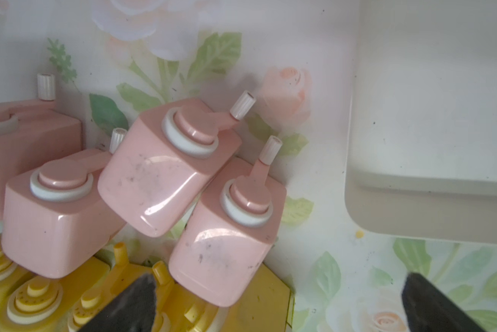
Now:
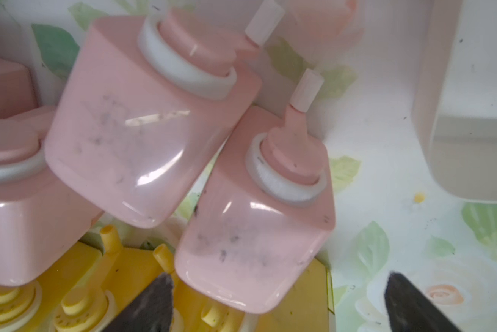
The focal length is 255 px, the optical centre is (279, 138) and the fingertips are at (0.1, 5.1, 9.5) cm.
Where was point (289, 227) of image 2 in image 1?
[243, 241]
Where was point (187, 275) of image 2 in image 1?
[176, 270]
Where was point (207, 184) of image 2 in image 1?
[194, 210]
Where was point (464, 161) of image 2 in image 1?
[381, 205]
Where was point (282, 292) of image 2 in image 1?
[241, 290]
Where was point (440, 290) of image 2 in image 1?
[386, 317]
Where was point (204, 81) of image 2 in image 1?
[196, 149]
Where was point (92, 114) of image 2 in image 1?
[131, 163]
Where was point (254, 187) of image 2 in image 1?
[223, 214]
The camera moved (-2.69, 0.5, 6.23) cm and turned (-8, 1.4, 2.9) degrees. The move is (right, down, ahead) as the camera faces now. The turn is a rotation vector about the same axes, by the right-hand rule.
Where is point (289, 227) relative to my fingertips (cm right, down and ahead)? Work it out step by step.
Same point in image 1: (243, 241)
Lens distortion: small
With the camera's turn undone = (243, 241) rotated by (8, -1.4, -2.9) degrees = (243, 204)
Shift in x = 243 − 289 = -46 px
Pixels from centre = 243 − 279 = -36 px
Depth = (focal length × move right − pixels from centre × move ahead) ÷ shift = (255 × (-2.69) − (-36) × 6.23) ÷ (-46) = (-685.95 − (-224.28)) ÷ (-46) = -461.67 ÷ (-46) = 10.0 cm
Right of the camera ≈ 0.4 cm
Down from the camera ≈ 3.3 cm
Offset = (right, down, depth) − fingertips = (0.4, 3.3, 10.0) − (0.1, 5.1, 9.5) = (0.3, -1.8, 0.5) cm
Would closing now pinch that exact spot? maybe
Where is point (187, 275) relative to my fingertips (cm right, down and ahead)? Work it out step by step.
Same point in image 1: (176, 270)
Lens distortion: small
With the camera's turn undone = (176, 270) rotated by (8, -1.4, -2.9) degrees = (181, 233)
Shift in y = 233 − 275 = -42 px
Pixels from centre = 233 − 138 = 95 px
Depth = (focal length × move down − pixels from centre × move ahead) ÷ shift = (255 × 0.5 − 95 × 6.23) ÷ (-42) = (127.5 − 591.85) ÷ (-42) = -464.35 ÷ (-42) = 11.1 cm
Right of the camera ≈ -3.9 cm
Down from the camera ≈ 5.5 cm
Offset = (right, down, depth) − fingertips = (-3.9, 5.5, 11.1) − (0.1, 5.1, 9.5) = (-4.0, 0.4, 1.6) cm
Would closing now pinch that exact spot? maybe
